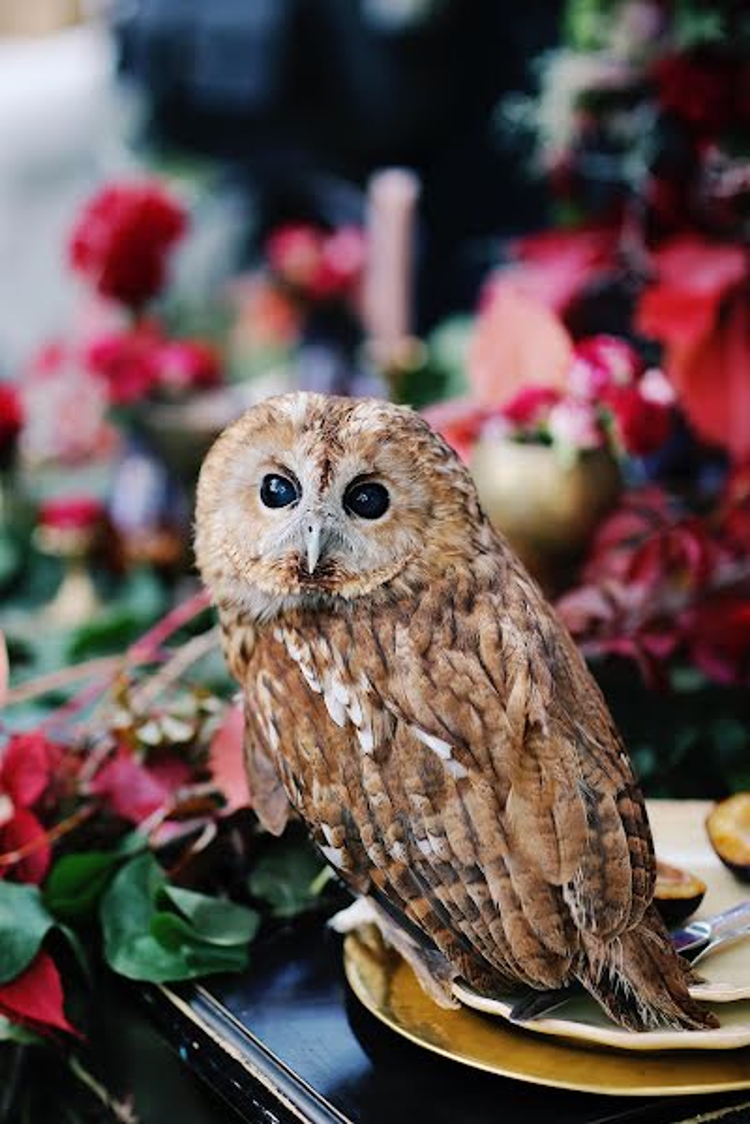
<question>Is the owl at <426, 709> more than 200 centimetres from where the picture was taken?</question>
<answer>Nope</answer>
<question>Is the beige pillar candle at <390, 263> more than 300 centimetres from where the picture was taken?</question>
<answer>Nope</answer>
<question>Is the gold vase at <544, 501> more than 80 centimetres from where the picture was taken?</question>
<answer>Yep</answer>
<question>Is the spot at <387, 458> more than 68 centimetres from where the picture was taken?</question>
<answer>Yep</answer>
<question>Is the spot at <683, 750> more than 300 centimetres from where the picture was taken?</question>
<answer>Nope</answer>
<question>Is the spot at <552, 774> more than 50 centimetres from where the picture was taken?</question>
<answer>Yep</answer>
